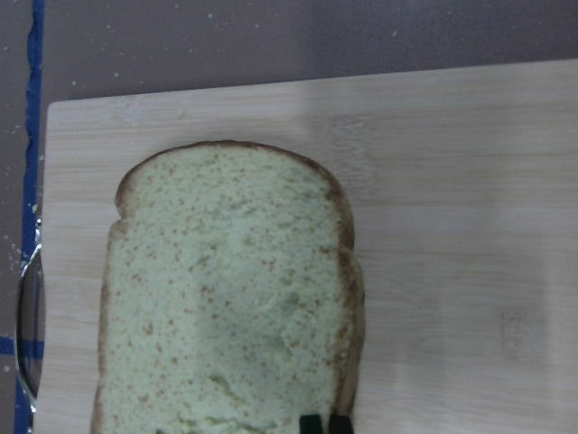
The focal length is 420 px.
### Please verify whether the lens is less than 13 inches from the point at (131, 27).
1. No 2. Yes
2

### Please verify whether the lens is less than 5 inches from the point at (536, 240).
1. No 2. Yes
1

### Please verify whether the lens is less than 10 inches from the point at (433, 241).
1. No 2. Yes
2

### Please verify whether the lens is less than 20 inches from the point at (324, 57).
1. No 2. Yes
2

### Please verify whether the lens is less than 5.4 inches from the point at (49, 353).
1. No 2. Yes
1

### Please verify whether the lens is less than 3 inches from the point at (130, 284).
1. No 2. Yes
1

